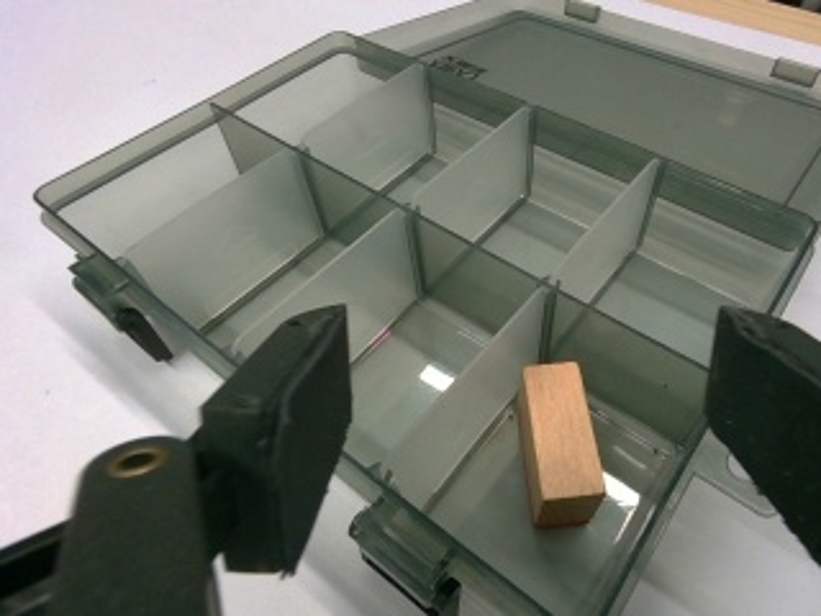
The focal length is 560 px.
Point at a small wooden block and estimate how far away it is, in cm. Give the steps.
Position in the image: (558, 445)
Endpoints: (549, 365), (571, 526)
Span in pixels = sqrt((571 - 549)**2 + (526 - 365)**2) = 162 px
True span ~ 4.0 cm
Depth = focal length * true span / span in pixels = 560 * 4.0 / 162 = 13.8 cm
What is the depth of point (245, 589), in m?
0.137
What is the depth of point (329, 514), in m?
0.148
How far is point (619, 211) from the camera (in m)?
0.163
